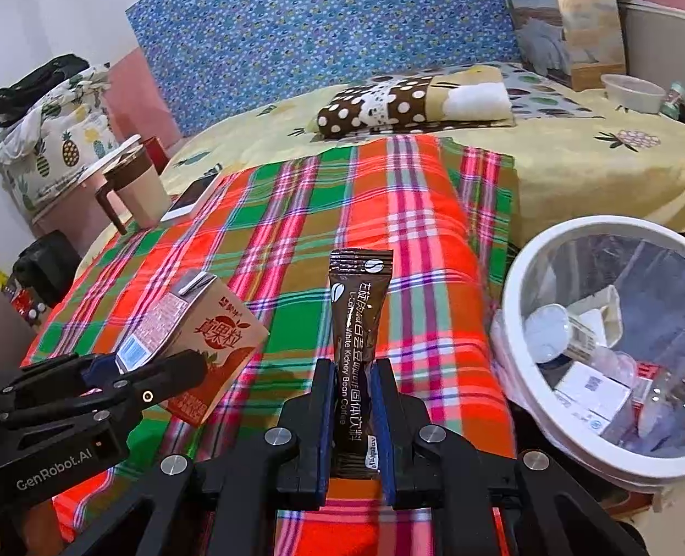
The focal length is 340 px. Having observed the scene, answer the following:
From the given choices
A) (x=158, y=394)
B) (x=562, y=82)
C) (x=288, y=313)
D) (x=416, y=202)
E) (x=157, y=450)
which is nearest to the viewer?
(x=158, y=394)

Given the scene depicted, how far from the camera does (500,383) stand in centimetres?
18.9

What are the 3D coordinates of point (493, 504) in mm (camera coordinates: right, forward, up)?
(36, 61, -53)

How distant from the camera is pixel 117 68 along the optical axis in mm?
1181

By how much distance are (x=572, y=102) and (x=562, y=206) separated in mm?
524

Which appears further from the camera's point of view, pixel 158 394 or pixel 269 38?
pixel 269 38

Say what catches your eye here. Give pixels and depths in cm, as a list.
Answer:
- brown coffee stick sachet [355,339]: 12.5 cm

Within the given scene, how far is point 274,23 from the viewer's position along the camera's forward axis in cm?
111.7

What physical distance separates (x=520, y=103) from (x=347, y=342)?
966 millimetres

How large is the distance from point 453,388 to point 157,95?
178.1cm

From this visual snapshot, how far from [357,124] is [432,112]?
19.0 centimetres

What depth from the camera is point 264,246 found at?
35.4 centimetres

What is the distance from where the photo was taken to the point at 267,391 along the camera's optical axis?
0.215m

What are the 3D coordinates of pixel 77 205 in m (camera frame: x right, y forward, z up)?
(-0.987, 0.958, 0.279)

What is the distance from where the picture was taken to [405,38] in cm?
113.6

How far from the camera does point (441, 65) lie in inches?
46.99

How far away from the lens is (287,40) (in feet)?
3.847

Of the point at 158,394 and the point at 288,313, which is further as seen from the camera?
the point at 288,313
